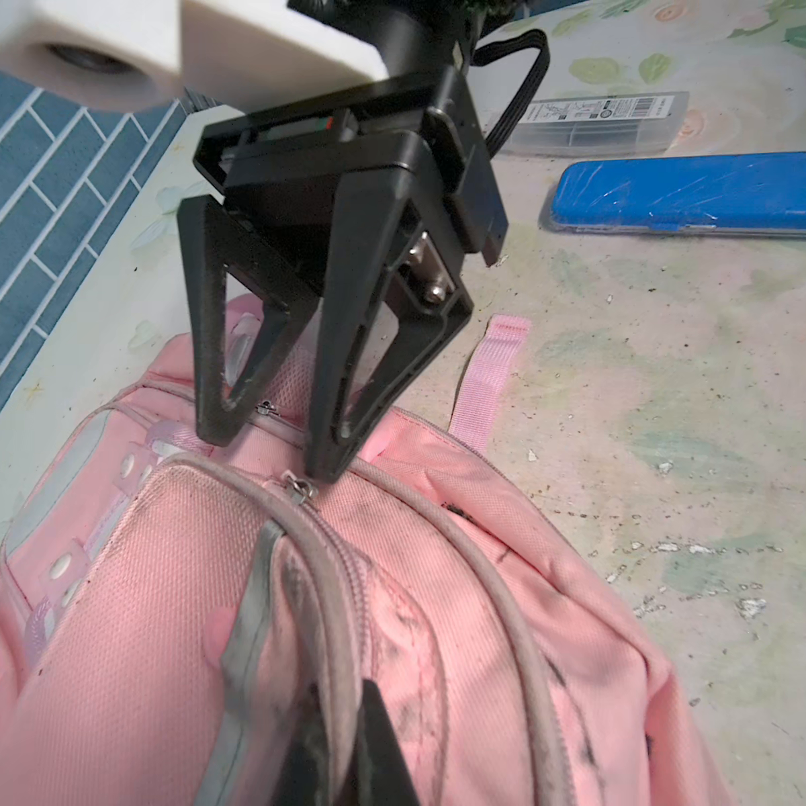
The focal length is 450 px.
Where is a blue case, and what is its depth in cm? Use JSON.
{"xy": [793, 191], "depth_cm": 25.7}
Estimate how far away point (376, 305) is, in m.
0.124
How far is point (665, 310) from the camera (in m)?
0.271
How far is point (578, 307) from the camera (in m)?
0.293
